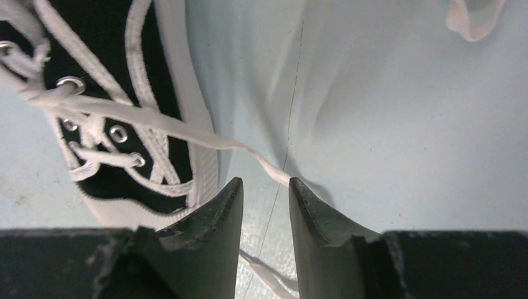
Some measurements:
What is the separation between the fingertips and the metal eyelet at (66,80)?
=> About 0.10 m.
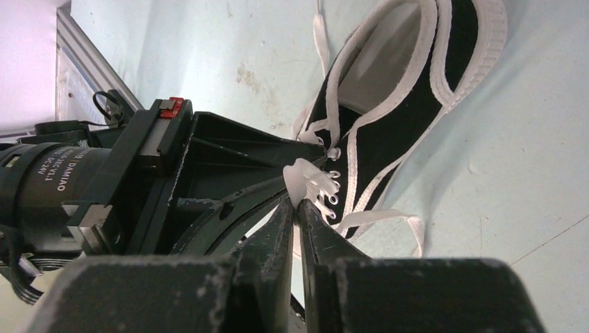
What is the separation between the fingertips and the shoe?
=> About 0.08 m.
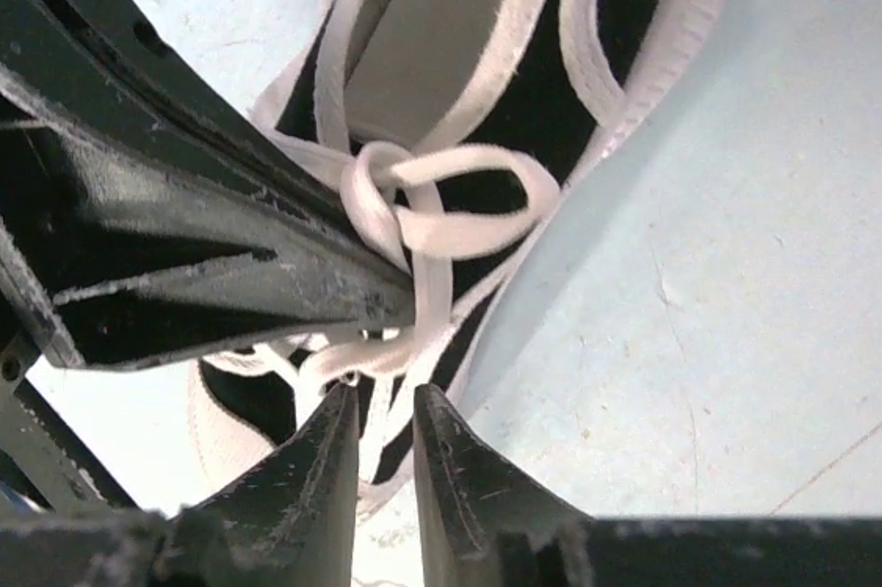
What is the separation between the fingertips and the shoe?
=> About 0.08 m.
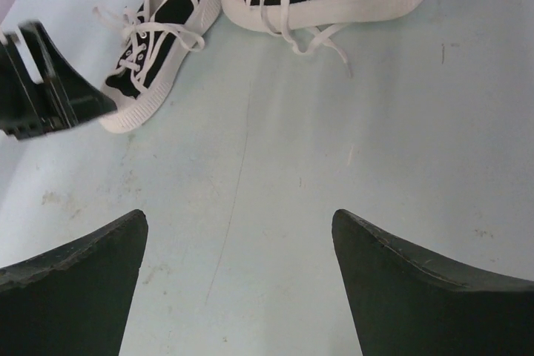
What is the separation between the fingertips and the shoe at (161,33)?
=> About 0.34 m.
